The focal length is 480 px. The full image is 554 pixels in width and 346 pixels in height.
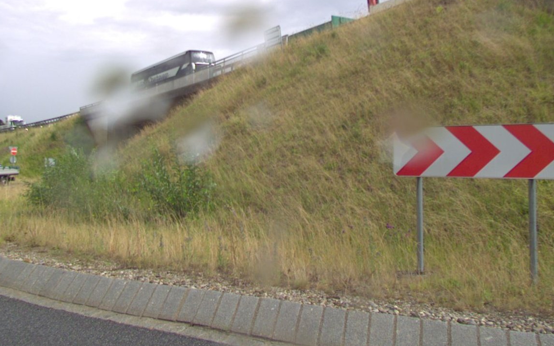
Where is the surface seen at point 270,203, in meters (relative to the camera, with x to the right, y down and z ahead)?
(-0.14, 0.54, 9.01)

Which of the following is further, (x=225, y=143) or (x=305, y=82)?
(x=305, y=82)

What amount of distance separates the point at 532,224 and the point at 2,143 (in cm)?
8236

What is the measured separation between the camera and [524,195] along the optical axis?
734 cm

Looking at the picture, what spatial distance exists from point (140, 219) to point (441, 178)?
6647 millimetres

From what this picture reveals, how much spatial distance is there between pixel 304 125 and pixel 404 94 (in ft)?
7.75

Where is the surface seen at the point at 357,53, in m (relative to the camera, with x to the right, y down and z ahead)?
(2.34, -3.44, 14.35)

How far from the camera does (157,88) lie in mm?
38660

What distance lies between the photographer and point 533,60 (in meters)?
10.6

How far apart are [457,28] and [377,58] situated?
2061mm

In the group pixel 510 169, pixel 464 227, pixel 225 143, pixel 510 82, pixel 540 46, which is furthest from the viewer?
pixel 225 143

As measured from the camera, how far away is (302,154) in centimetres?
1025

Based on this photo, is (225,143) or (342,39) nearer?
(225,143)

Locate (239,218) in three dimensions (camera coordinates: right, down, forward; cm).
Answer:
(-68, 78, 852)

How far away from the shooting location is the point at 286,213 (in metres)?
8.29

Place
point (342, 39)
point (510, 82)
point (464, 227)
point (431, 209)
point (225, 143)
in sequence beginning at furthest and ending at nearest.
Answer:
point (342, 39) → point (225, 143) → point (510, 82) → point (431, 209) → point (464, 227)

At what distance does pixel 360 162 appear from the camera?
8.97 meters

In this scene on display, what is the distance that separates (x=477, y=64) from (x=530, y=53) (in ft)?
3.78

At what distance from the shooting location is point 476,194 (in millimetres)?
7571

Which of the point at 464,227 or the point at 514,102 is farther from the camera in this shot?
the point at 514,102

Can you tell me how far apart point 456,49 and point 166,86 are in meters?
29.4

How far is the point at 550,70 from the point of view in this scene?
33.7 ft

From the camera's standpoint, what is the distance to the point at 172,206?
30.7 ft
